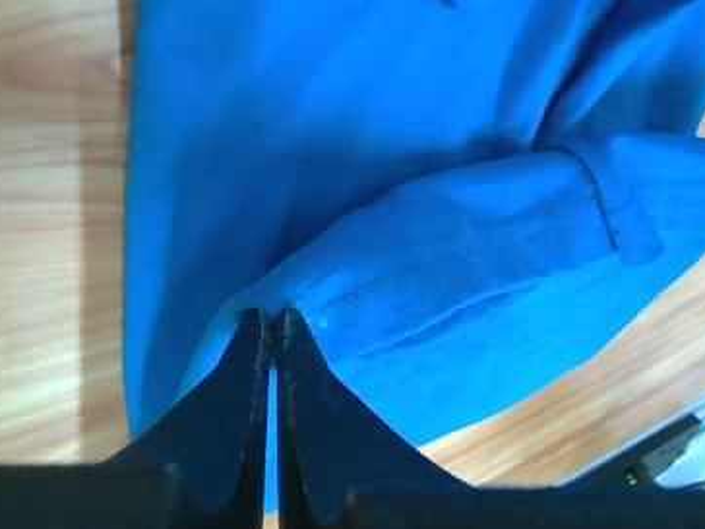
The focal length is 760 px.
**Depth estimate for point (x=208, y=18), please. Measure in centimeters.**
Maybe 14.9 cm.

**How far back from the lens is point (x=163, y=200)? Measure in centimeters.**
Around 17.2 cm.

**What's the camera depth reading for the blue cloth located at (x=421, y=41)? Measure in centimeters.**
Estimated at 18.9 cm.

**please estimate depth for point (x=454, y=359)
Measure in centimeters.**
27.9 cm, roughly.

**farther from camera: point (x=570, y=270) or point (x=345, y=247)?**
The farther one is point (x=570, y=270).

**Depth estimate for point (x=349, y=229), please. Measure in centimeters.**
It's 19.3 cm away.

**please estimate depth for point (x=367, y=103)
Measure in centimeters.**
It's about 19.1 cm away.

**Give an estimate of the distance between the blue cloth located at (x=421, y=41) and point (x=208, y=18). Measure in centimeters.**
They're about 6.1 cm apart.

